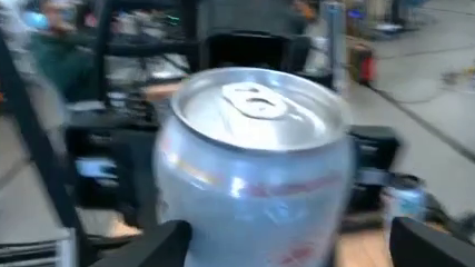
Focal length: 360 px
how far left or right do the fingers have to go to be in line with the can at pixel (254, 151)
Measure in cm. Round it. About 1 cm left, I think.
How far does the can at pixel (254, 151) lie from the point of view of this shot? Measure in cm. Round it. 10 cm from the camera.
